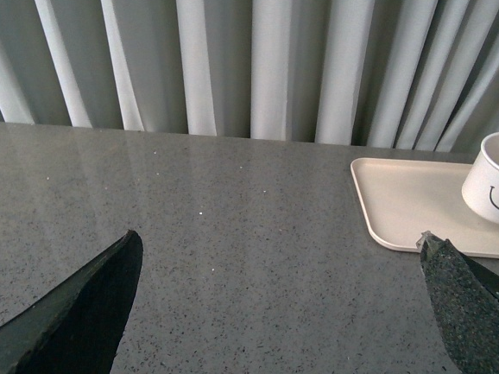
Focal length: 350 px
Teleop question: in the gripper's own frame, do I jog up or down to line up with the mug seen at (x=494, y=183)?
down
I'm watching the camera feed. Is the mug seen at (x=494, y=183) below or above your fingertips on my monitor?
above
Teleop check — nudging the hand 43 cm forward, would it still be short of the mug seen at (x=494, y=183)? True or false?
false
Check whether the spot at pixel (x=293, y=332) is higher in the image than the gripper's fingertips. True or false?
false
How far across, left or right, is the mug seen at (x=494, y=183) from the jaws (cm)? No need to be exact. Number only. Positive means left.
-28
